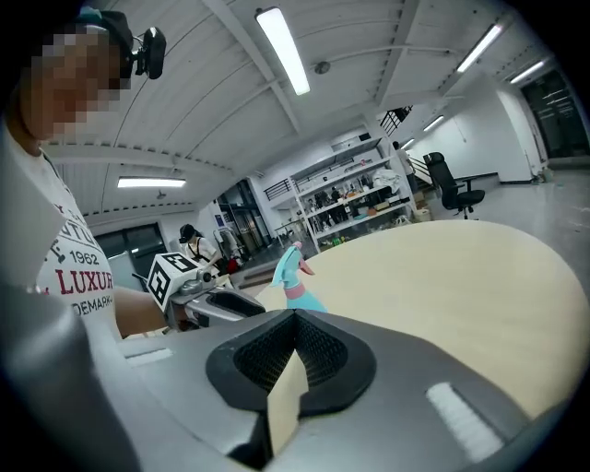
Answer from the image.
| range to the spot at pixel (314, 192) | 259 cm |
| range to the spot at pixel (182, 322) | 15 cm |
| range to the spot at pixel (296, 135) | 267 cm |
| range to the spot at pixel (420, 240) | 43 cm |
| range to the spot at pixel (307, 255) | 326 cm |
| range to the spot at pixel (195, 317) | 15 cm |
